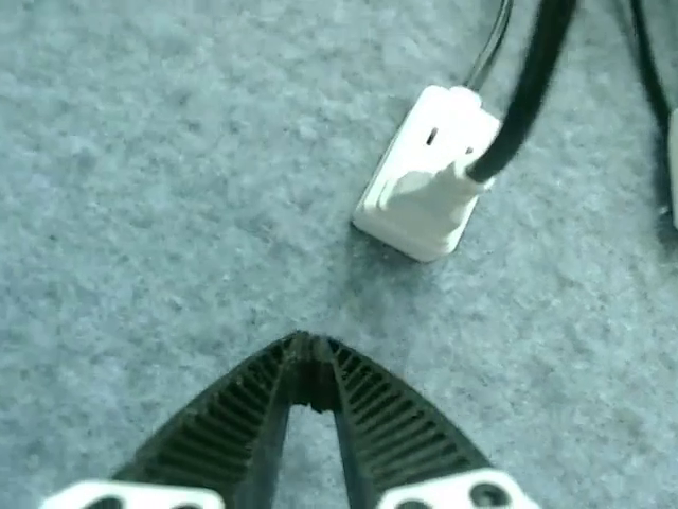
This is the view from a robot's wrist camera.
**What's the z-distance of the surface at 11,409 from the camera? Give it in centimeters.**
12.5 cm

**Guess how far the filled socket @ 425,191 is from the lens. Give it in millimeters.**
124 mm

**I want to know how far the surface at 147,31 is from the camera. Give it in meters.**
0.152 m

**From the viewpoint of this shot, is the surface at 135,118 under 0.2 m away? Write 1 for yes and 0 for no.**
1

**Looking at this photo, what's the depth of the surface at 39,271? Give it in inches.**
5.2 in

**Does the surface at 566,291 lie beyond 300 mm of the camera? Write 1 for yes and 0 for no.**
0

